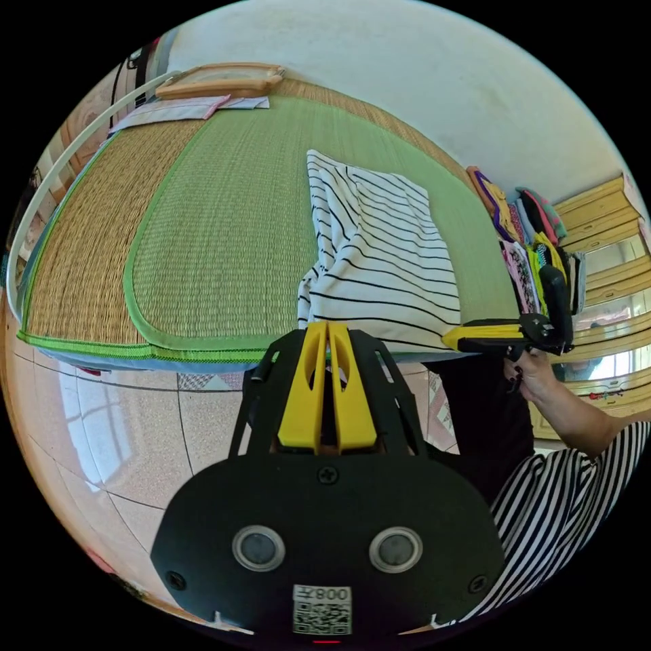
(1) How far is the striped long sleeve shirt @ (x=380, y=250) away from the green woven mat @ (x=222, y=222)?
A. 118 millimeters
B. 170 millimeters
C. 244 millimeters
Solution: C.
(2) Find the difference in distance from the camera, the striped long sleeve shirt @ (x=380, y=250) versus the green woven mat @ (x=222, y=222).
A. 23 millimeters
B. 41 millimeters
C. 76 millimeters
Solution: C.
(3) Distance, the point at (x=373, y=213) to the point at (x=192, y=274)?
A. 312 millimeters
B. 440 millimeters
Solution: A.
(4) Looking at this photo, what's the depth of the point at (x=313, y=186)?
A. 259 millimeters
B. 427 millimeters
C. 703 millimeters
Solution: A.
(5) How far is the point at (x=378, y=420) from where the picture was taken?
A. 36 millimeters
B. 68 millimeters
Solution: B.
